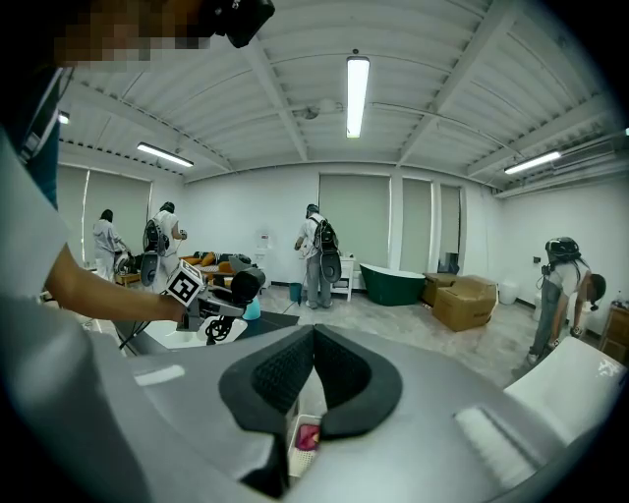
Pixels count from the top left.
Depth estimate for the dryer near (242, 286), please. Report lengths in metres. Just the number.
0.34

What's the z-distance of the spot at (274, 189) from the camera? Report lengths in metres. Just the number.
3.29

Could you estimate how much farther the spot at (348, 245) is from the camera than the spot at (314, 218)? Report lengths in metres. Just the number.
1.05

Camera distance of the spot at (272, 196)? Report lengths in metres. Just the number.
3.31

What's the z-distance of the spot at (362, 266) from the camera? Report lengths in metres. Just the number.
2.74

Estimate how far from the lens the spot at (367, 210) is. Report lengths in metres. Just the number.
3.14

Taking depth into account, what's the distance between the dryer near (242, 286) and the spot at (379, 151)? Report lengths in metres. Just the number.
3.50

